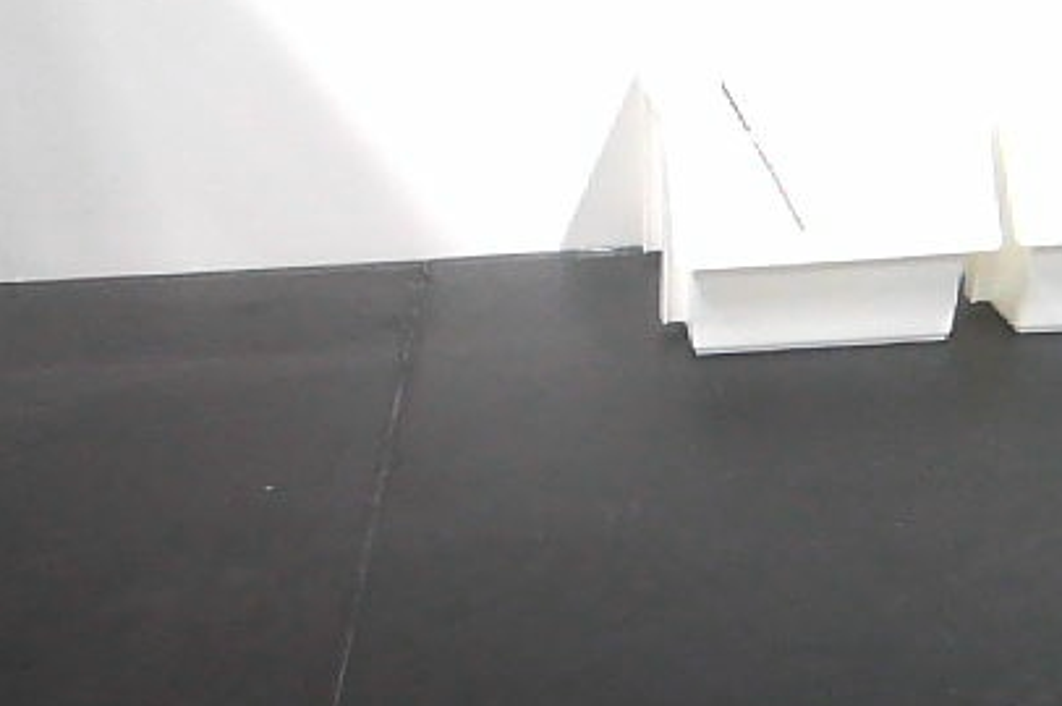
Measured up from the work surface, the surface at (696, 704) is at 0.0 cm.
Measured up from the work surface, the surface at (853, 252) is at 5.5 cm.
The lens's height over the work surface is 24.5 cm.
